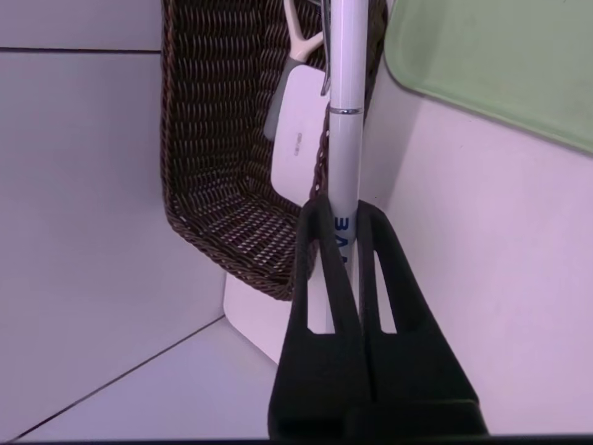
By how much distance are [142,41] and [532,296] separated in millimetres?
388

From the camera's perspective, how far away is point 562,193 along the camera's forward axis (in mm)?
277

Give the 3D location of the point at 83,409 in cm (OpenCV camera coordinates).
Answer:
(-25.2, 22.2, 48.0)

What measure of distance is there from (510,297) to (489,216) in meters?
0.07

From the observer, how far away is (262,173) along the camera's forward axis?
45.3cm

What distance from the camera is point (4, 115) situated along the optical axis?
29.5 centimetres

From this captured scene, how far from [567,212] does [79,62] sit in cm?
38.6

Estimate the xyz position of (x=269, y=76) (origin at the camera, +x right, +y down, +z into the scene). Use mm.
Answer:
(-28, -149, 410)

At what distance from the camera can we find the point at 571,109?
0.26m

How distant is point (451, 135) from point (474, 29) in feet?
0.26

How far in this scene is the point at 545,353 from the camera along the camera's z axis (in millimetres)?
318

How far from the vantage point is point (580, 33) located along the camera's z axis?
243mm

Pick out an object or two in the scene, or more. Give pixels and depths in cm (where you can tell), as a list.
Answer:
- slim white pen [346,93]
- flat white case [298,149]: 36.7 cm
- grey-handled peeler [275,117]: 38.2 cm

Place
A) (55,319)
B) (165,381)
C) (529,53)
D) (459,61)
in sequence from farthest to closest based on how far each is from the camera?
(165,381) → (55,319) → (459,61) → (529,53)

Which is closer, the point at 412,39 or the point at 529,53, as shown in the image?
the point at 529,53

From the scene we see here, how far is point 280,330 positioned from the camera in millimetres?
552

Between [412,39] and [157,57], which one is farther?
[157,57]

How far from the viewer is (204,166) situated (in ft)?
1.43
